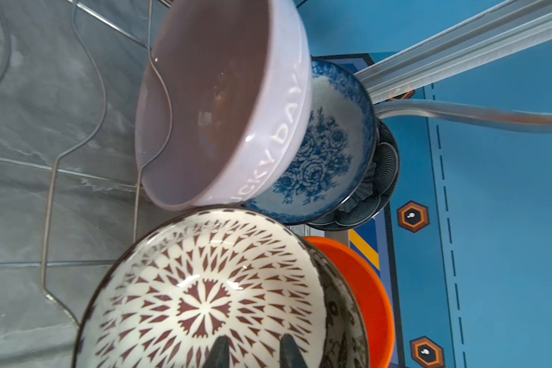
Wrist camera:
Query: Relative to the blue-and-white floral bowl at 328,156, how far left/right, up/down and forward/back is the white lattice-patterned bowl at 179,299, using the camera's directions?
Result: 109 mm to the left, 92 mm down, 69 mm back
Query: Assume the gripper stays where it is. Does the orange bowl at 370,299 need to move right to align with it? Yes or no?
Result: No
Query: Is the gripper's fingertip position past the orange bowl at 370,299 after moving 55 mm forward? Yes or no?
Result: No
